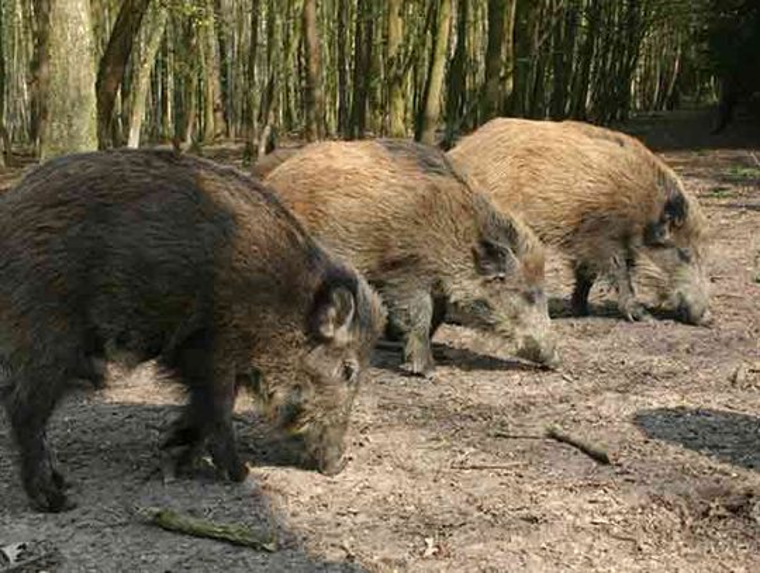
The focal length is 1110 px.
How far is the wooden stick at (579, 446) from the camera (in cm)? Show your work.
Edges: (546, 430), (613, 463)
Real size ≈ 36.6 cm
Size in pixels = √((613 − 546)² + (463 − 430)²) = 75 px
Distance from the camera = focal length × real size ÷ size in pixels = 1110 × 36.6 ÷ 75 = 541.7 cm
